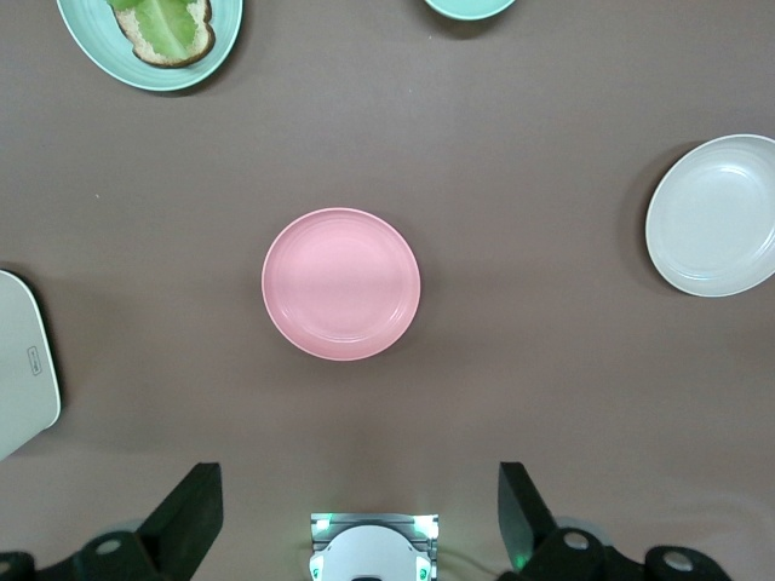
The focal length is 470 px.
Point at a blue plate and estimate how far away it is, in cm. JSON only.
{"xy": [90, 18], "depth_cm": 51.3}
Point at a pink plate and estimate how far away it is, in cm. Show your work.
Pixel: (340, 281)
Endpoints: (263, 284), (419, 284)
Apparent span = 419 - 263 = 156 px
Physical span ~ 19.5 cm
Depth = focal length * physical span / apparent span = 470 * 19.5 / 156 = 58.8 cm
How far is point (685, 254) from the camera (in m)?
0.589
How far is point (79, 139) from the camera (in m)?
0.559
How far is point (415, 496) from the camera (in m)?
0.699
